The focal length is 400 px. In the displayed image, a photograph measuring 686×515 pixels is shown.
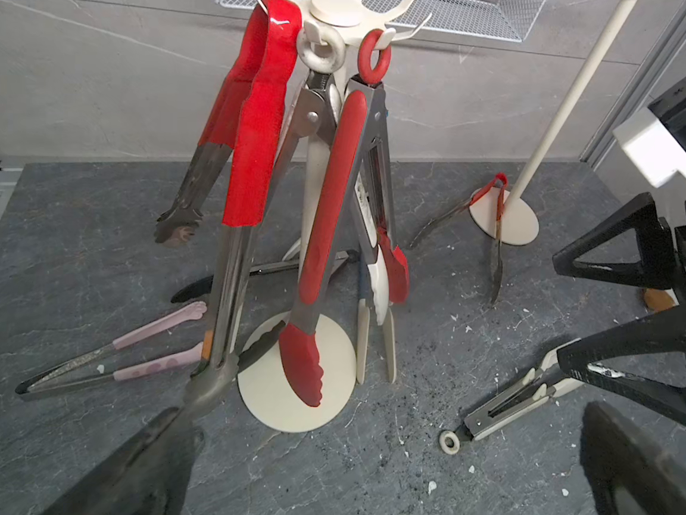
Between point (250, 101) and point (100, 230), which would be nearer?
point (250, 101)

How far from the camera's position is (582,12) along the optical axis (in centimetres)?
63.7

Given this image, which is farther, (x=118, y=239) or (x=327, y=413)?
(x=118, y=239)

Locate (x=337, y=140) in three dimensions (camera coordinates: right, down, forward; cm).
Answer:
(-0.2, -5.7, 20.2)

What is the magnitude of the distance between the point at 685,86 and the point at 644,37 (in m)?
0.764

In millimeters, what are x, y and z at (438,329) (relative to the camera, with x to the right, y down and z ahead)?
(138, 92, 567)

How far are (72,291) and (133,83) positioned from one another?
28.9 cm

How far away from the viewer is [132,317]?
0.519m

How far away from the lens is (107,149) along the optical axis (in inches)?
26.78

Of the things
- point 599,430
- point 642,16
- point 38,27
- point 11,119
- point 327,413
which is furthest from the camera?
point 642,16

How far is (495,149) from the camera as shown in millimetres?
844

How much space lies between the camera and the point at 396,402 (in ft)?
1.640

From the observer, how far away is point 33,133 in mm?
640

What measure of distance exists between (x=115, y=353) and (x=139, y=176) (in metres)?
0.280

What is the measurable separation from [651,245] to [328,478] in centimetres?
36.8

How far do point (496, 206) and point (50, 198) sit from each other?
0.711 metres

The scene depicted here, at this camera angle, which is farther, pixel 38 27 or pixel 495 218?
pixel 495 218

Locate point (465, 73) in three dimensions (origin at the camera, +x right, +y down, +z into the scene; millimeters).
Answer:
(229, -320, 687)

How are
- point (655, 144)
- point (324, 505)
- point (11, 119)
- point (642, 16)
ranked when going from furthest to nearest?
point (642, 16) > point (11, 119) > point (324, 505) > point (655, 144)

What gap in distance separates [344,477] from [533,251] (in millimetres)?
471

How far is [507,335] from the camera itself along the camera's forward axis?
576 mm

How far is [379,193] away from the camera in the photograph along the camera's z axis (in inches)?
10.49

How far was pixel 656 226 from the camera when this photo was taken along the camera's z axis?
0.825 feet
